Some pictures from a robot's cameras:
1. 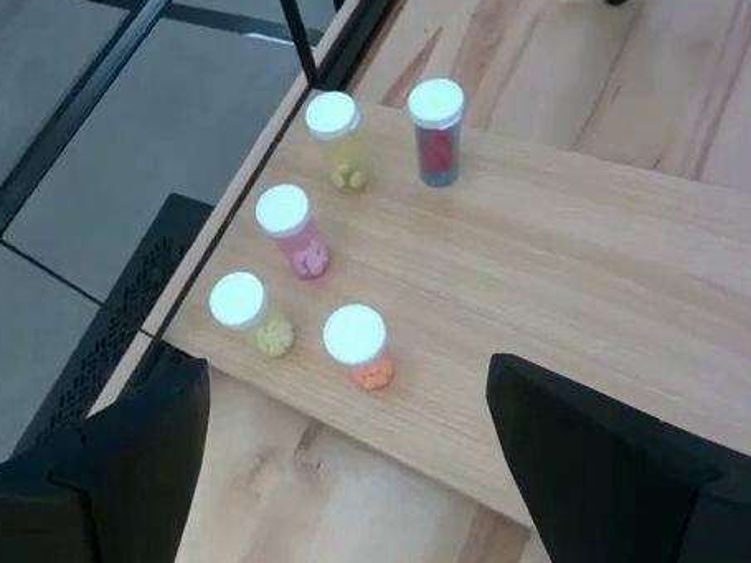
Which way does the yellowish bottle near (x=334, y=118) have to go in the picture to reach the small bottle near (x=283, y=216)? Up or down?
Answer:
down
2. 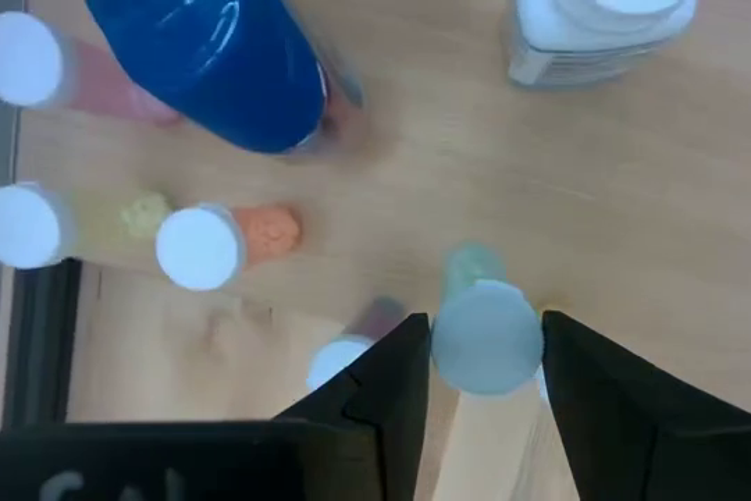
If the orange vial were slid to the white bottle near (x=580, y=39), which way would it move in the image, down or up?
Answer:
up
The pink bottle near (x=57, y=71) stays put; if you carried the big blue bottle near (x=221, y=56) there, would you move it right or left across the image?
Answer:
left
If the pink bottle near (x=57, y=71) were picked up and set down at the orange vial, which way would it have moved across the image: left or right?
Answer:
right
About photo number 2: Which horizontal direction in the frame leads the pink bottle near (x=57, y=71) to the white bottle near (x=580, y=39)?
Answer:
right
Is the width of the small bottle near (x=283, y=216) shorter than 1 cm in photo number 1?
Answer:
no
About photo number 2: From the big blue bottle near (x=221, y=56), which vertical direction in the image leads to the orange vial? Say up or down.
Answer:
down
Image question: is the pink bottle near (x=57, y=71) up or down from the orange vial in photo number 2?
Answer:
up
